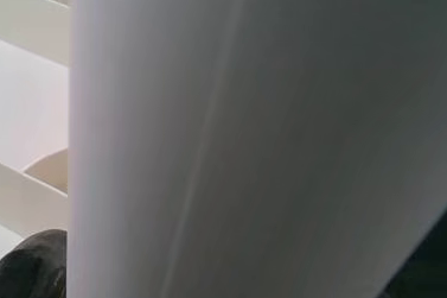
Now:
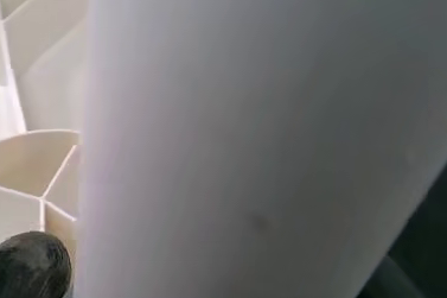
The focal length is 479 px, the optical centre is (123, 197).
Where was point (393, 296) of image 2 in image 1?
on the gripper
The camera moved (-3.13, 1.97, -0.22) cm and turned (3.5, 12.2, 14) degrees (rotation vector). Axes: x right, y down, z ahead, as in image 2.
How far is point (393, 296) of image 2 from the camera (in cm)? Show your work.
Same point in image 1: it moves with the camera, so can't triangulate
Depth by eye ≈ 6.2 cm
